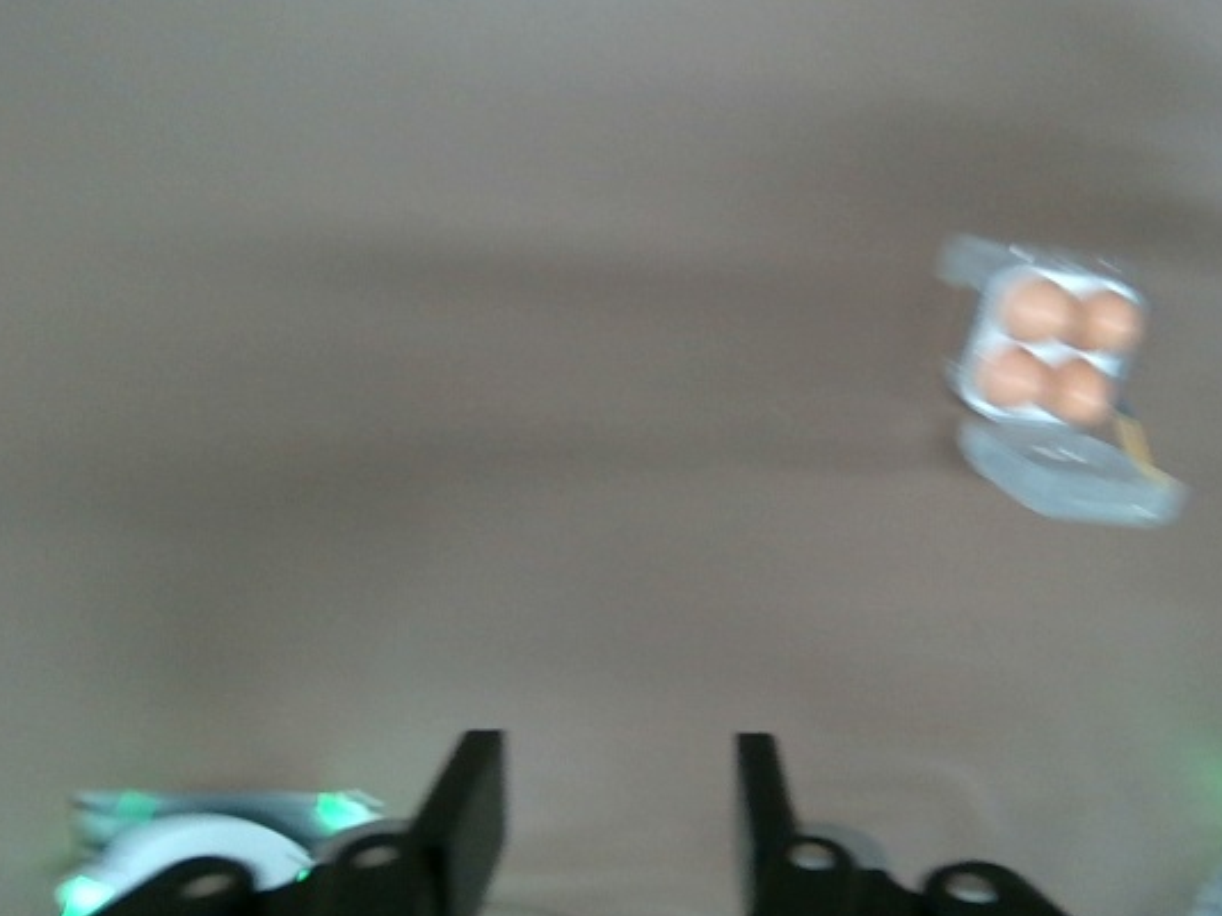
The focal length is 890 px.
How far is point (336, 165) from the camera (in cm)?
48.2
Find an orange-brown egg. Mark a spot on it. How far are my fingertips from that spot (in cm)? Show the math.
Where the fingertips would meet: pixel (618, 780), depth ~ 16.4 cm
Orange-brown egg: pixel (1081, 391), depth ~ 56.3 cm
Ahead = object depth - fingertip depth = 56.3 - 16.4 = 39.9 cm
Right of the fingertips ~ 27.1 cm
Down from the fingertips ~ -9.7 cm
Total distance = sqrt(ahead**2 + right**2 + down**2) = sqrt(39.9**2 + 27.1**2 + (-9.7)**2) = 49.2 cm
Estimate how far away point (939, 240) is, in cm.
56.1
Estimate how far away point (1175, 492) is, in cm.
68.1
